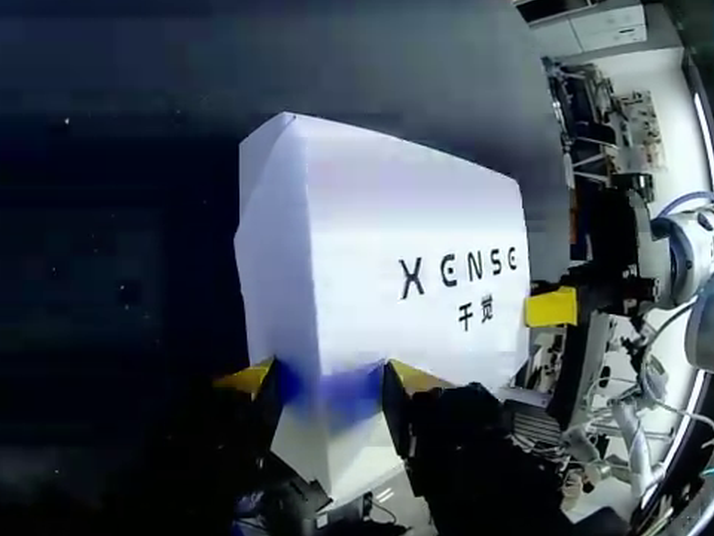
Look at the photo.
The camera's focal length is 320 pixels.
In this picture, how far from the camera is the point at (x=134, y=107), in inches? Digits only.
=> 3.5
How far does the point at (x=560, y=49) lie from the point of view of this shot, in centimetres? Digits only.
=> 271.6
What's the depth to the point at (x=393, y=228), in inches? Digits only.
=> 4.6
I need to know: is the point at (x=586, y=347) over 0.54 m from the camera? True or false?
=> True.
